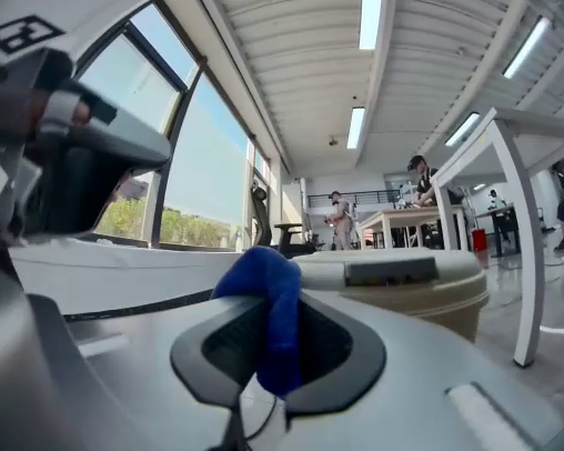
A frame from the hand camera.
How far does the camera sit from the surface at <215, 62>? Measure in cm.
approx. 142.1 cm
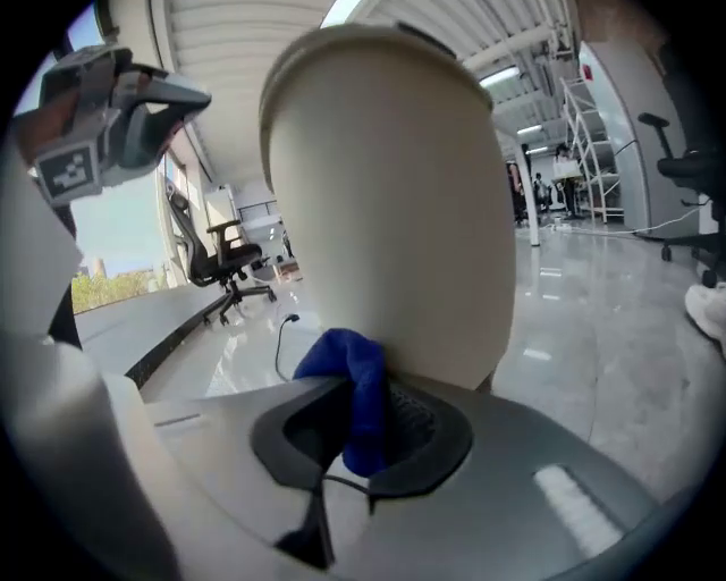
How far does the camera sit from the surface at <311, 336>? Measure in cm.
approx. 54.2 cm
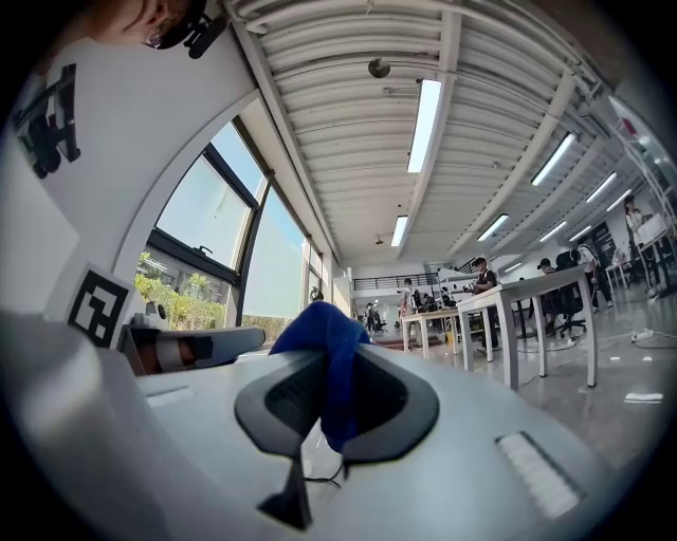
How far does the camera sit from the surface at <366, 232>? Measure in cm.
approx. 388.5 cm
